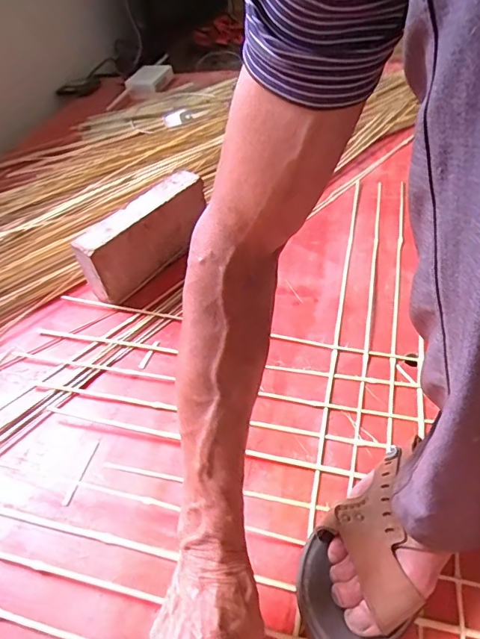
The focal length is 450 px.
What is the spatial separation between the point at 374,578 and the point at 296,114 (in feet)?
1.17

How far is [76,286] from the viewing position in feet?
2.40

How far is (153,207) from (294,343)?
1.005ft

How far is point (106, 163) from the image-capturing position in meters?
0.96

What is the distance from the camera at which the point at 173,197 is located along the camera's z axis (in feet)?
2.25

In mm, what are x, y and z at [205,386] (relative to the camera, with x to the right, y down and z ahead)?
(-26, 52, 349)

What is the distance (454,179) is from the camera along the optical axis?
0.17 meters

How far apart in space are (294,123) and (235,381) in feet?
0.63

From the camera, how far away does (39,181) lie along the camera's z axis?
3.140 ft

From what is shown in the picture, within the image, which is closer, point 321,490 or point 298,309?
point 321,490

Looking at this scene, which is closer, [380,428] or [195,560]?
[195,560]

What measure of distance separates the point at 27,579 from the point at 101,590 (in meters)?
0.08

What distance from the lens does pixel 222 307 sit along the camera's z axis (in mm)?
339

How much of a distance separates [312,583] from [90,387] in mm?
359

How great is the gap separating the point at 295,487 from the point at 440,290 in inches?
12.95

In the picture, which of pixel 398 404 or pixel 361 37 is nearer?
pixel 361 37

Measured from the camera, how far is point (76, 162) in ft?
3.28

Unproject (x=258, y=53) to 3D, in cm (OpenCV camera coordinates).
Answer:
(1.0, -14.7, 24.9)

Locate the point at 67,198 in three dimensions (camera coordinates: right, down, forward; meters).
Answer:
(-0.333, -0.235, 0.874)

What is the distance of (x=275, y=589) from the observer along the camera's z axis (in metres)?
0.41

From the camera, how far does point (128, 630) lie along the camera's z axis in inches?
15.57

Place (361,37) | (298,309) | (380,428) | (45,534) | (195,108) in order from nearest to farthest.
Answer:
(361,37) → (45,534) → (380,428) → (298,309) → (195,108)

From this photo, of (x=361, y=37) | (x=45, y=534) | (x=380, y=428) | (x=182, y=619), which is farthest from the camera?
(x=380, y=428)
